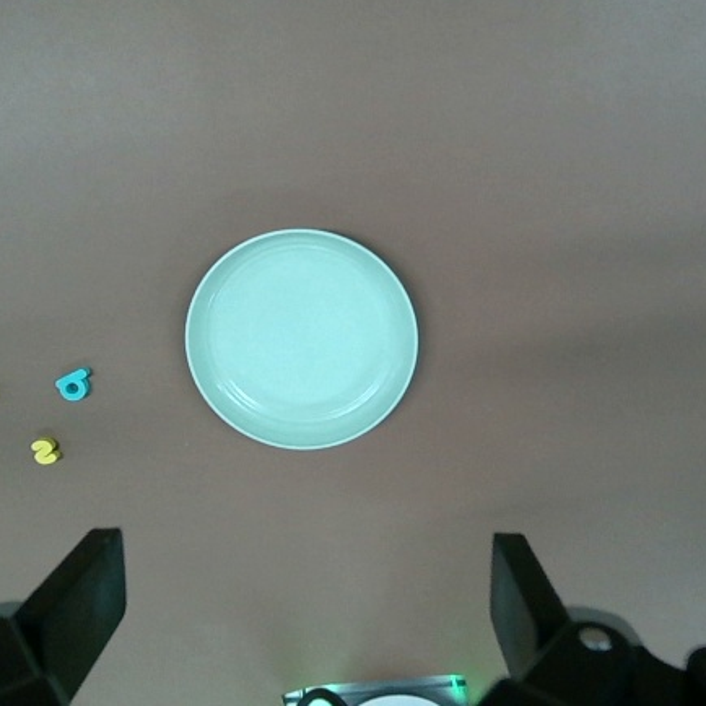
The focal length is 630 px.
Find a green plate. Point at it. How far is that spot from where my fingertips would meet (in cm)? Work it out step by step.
Where the fingertips would meet: pixel (313, 547), depth: about 16.4 cm
Green plate: pixel (303, 322), depth: about 55.6 cm
Forward = object depth - fingertip depth = 55.6 - 16.4 = 39.2 cm
Right of the fingertips: about -3.5 cm
Down from the fingertips: about -5.6 cm
Distance = sqrt(forward^2 + right^2 + down^2) = sqrt(39.2^2 + (-3.5)^2 + (-5.6)^2) = 39.8 cm
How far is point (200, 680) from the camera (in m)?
0.672
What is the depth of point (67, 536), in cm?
62.2
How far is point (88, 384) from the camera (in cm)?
57.6
